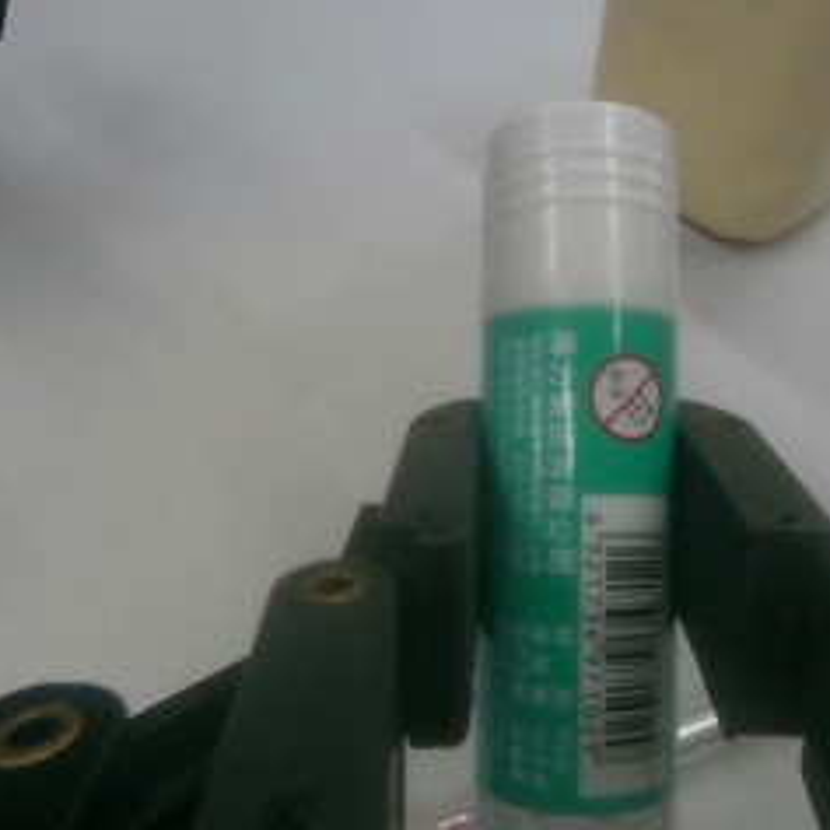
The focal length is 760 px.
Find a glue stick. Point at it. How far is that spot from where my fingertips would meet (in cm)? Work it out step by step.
Where the fingertips would meet: at (566, 454), depth ≈ 11.2 cm
Glue stick: at (576, 737), depth ≈ 7.6 cm
Forward = object depth - fingertip depth = 7.6 - 11.2 = -3.6 cm
Right of the fingertips ≈ -0.2 cm
Down from the fingertips ≈ 2.6 cm
Straight-line distance = √(forward² + right² + down²) = √((-3.6)² + (-0.2)² + 2.6²) = 4.4 cm
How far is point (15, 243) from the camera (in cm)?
24.0
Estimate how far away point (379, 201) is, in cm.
26.4
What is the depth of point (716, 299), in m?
0.24
